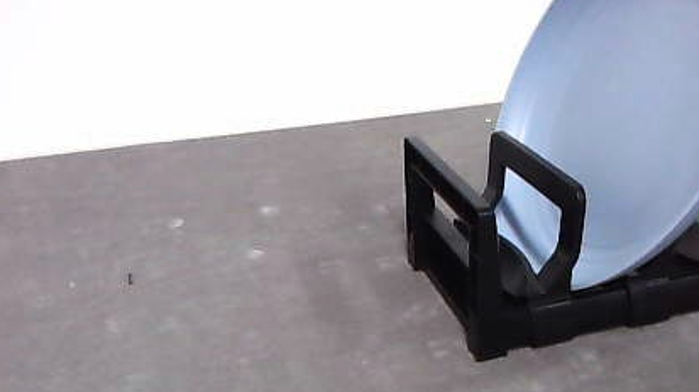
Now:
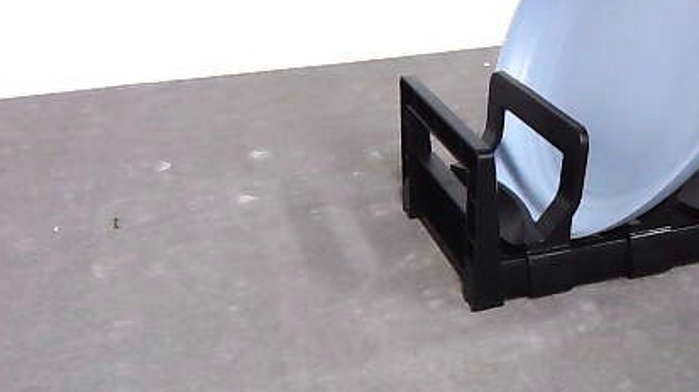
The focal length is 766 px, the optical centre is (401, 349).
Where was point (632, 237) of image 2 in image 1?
[631, 288]
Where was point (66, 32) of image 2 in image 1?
[84, 96]
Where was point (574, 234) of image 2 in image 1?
[574, 285]
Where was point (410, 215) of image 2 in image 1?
[415, 268]
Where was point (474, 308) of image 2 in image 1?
[478, 358]
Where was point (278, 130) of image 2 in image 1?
[287, 187]
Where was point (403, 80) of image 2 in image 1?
[407, 140]
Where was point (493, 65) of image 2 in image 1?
[493, 121]
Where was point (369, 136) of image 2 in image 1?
[376, 190]
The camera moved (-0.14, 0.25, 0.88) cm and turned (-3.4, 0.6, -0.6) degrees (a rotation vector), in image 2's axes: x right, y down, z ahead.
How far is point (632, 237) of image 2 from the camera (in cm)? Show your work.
Same point in image 1: (631, 288)
Lens distortion: small
With the camera's turn undone = (631, 288) rotated by (3.4, -0.6, 0.6) degrees = (625, 245)
Shift in y = 245 - 237 = 8 px, too small to triangulate
Estimated depth ≈ 37.8 cm
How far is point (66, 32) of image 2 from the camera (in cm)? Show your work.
Same point in image 1: (84, 96)
Lens distortion: small
With the camera's turn undone = (84, 96) rotated by (3.4, -0.6, 0.6) degrees = (70, 40)
Shift in y = 40 - 32 = 8 px, too small to triangulate
Estimated depth ≈ 64.3 cm
